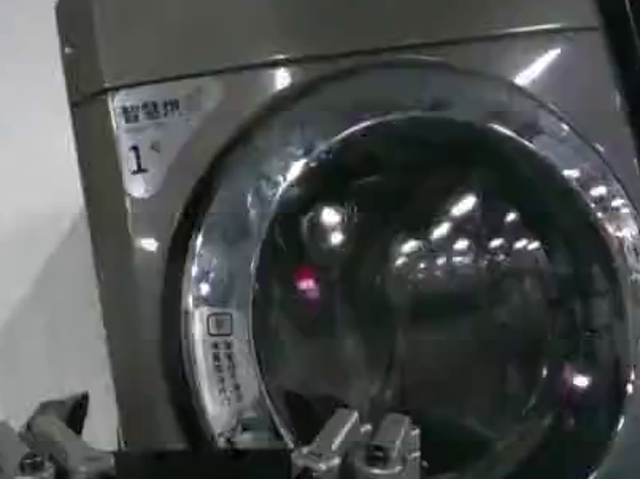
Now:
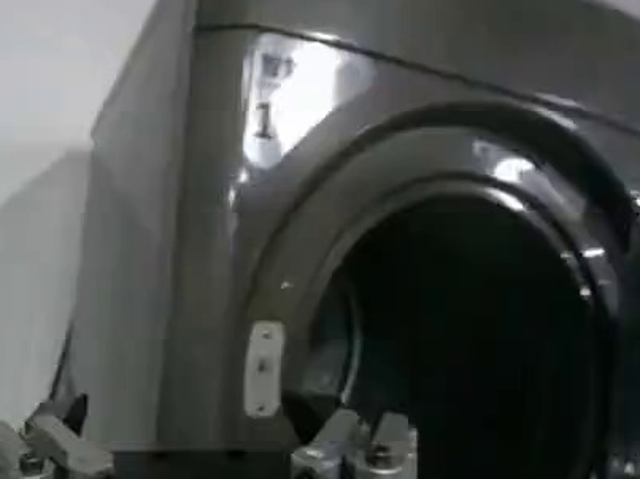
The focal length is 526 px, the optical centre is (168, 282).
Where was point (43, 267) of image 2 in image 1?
[85, 312]
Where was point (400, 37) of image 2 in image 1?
[248, 41]
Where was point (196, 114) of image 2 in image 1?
[85, 173]
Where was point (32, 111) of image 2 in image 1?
[39, 187]
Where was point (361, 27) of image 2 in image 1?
[206, 50]
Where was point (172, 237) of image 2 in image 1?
[95, 272]
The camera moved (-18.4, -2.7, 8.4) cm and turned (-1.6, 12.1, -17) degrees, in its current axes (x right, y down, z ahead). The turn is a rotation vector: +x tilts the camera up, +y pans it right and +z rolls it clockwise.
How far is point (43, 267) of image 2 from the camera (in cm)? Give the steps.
In image 1: (85, 312)
Lens distortion: small
Corrected for the turn = (85, 312) rotated by (1.6, -12.1, 17) degrees = (-36, 255)
Parallax in x = -36 - 43 = -79 px
Pixels from centre = -36 - 168 = -204 px
Depth = (focal length * move right - pixels from centre * move ahead) / parallax = (526 * (-18.4) - (-204) * 8.4) / (-79) = (-9678.4 - (-1713.6)) / (-79) = -7964.8 / (-79) = 100.8 cm
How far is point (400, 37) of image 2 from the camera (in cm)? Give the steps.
In image 1: (248, 41)
Lens distortion: small
Corrected for the turn = (248, 41) rotated by (1.6, -12.1, 17) degrees = (206, 47)
Parallax in x = 206 - 400 = -194 px
Pixels from centre = 206 - 168 = 38 px
Depth = (focal length * move right - pixels from centre * move ahead) / parallax = (526 * (-18.4) - 38 * 8.4) / (-194) = (-9678.4 - 319.2) / (-194) = -9997.6 / (-194) = 51.5 cm
